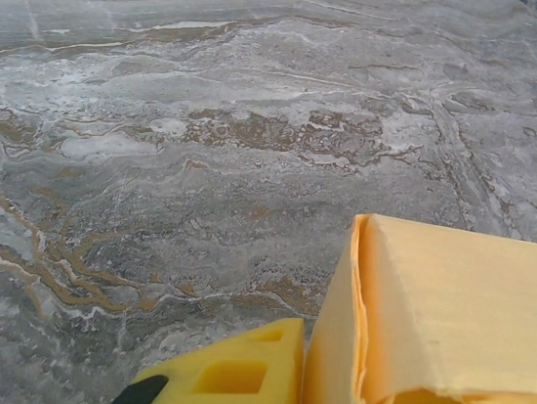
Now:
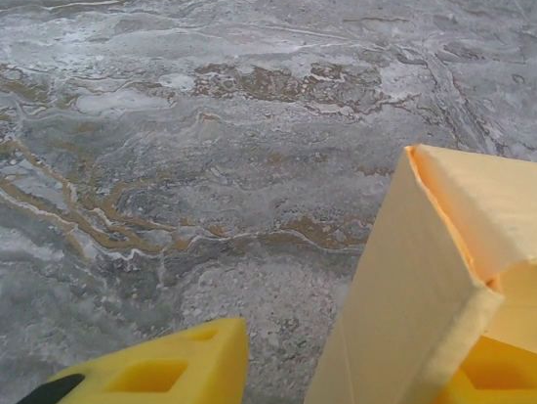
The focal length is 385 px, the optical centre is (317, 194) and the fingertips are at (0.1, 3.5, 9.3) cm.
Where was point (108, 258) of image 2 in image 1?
[66, 316]
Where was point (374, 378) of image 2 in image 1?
out of view
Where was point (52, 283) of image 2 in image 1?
[1, 342]
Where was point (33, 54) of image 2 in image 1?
[27, 95]
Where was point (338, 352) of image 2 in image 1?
out of view
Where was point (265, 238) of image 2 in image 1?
[238, 299]
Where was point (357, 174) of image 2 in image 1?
[347, 232]
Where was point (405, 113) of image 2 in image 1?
[405, 167]
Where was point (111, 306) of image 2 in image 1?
[60, 372]
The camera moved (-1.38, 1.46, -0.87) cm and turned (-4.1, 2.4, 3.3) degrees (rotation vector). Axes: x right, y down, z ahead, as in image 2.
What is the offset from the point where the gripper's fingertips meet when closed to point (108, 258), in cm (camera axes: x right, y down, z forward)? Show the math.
In image 1: (66, 316)
Lens distortion: small
Corrected for the turn = (66, 316) rotated by (4.1, -2.4, -3.3) degrees = (55, 304)
Shift in x = 55 - 108 = -53 px
Pixels from centre = 55 - 317 = -262 px
Depth = (focal length · move right - pixels from centre · move ahead) / shift = (385 · (-1.38) - (-262) · (-0.87)) / (-53) = (-531.3 - 227.94) / (-53) = -759.24 / (-53) = 14.3 cm
Right of the camera = (x - centre x) · depth / focal length = (108 - 317) · 14.3 / 385 = -7.8 cm
Down from the camera = (y - centre y) · depth / focal length = (258 - 194) · 14.3 / 385 = 2.4 cm
Offset = (right, down, depth) - fingertips = (-7.8, 2.4, 14.3) - (0.1, 3.5, 9.3) = (-7.9, -1.1, 5.0) cm
If I closed now, would that point be between the fingertips? no
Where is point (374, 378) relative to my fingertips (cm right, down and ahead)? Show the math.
In image 1: out of view, so can't triangulate
Depth ≈ 7.8 cm
Right of the camera = (x - centre x) · depth / focal length = (374 - 317) · 7.8 / 385 = 1.2 cm
Down from the camera = (y - centre y) · depth / focal length = (378 - 194) · 7.8 / 385 = 3.7 cm
Offset = (right, down, depth) - fingertips = (1.2, 3.7, 7.8) - (0.1, 3.5, 9.3) = (1.1, 0.2, -1.5) cm
If I closed now, would that point be between the fingertips? yes
